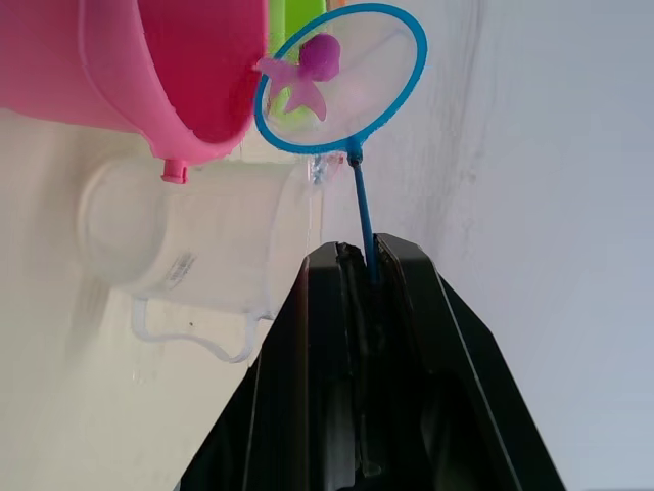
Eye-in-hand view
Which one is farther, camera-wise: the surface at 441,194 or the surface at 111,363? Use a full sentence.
Between the surface at 441,194 and the surface at 111,363, the one lying at greater depth is the surface at 441,194.
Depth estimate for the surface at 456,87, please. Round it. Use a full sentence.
The surface at 456,87 is at a depth of 64 cm.
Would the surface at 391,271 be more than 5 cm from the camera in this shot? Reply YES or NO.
YES
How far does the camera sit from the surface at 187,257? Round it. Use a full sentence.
The surface at 187,257 lies at roughly 21 cm from the camera.
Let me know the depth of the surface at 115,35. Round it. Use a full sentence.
The distance between the camera and the surface at 115,35 comes out to 10 cm.
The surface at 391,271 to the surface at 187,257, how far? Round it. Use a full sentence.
Taking depth into account, the surface at 391,271 and the surface at 187,257 are 16 cm apart.
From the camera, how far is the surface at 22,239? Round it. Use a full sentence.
Looking through the camera, the surface at 22,239 is about 19 cm away.
